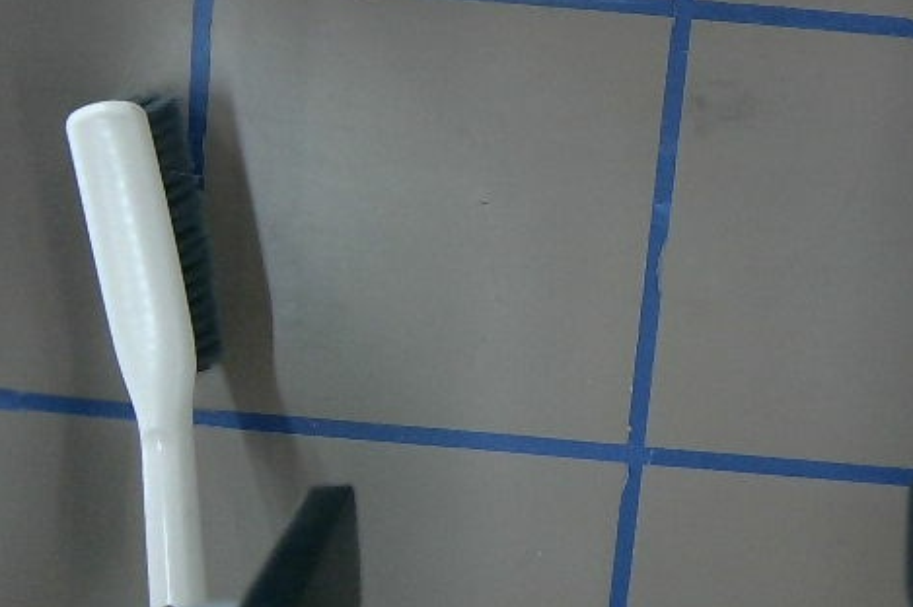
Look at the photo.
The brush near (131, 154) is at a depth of 41 centimeters.
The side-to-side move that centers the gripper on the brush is 21 centimeters to the left.
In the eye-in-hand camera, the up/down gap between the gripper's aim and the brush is 4 centimeters up.
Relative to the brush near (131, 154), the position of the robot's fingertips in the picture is lower.
